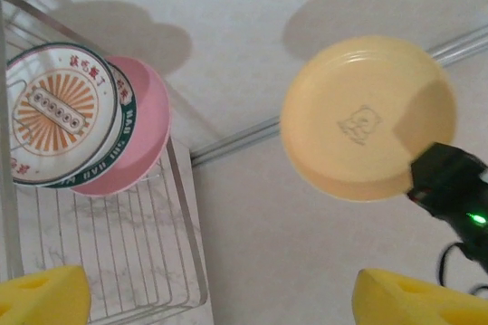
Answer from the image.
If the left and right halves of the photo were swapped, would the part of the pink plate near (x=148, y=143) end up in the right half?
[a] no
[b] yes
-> b
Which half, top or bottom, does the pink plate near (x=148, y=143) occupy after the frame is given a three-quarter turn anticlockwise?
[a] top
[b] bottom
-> a
